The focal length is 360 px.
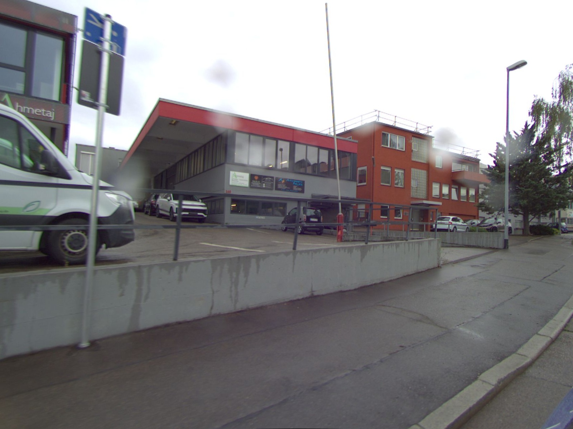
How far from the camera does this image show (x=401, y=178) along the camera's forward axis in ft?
108

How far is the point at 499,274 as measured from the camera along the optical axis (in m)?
8.67

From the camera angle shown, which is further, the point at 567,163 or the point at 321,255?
the point at 567,163

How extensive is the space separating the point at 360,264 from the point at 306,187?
56.0ft

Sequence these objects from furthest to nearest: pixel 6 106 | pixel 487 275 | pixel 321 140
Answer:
pixel 321 140, pixel 487 275, pixel 6 106

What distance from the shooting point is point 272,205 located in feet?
73.7

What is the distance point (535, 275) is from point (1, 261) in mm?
10997

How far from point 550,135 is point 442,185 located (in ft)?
48.7

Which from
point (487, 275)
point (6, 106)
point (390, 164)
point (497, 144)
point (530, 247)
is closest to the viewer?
point (6, 106)

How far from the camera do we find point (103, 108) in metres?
3.62

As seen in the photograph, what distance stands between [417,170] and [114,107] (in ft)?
111

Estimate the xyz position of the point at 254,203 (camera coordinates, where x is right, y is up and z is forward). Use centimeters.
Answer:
(-236, 79, 2687)

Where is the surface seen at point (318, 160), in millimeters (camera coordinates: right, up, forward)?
(2734, 4372, 29811)

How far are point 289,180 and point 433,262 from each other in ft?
47.8

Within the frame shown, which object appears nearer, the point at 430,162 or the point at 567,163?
the point at 567,163

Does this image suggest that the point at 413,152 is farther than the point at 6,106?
Yes

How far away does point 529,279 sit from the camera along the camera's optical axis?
8128 millimetres

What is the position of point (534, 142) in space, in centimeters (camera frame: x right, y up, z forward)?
(1935, 541, 2699)

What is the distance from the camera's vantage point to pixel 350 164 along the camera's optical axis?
25.8m

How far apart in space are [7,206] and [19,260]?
1.32 meters

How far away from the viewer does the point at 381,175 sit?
31522 mm

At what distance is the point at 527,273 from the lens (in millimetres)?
9075

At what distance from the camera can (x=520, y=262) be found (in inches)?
438
